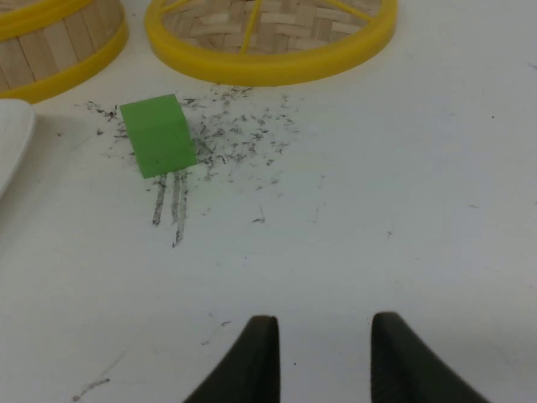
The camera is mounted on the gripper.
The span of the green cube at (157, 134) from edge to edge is 36 mm.
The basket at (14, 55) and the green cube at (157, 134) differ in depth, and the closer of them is the green cube.
